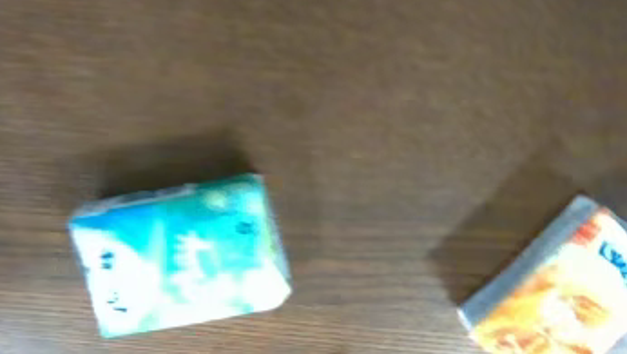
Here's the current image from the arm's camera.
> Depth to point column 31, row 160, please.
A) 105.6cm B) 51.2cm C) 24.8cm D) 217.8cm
C) 24.8cm
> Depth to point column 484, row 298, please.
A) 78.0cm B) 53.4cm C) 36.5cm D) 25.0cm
D) 25.0cm
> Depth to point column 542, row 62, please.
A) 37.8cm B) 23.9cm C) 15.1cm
B) 23.9cm
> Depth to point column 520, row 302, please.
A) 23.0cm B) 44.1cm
A) 23.0cm
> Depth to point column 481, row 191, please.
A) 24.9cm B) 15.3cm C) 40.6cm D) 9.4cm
A) 24.9cm
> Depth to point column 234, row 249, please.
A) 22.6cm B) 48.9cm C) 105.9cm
A) 22.6cm
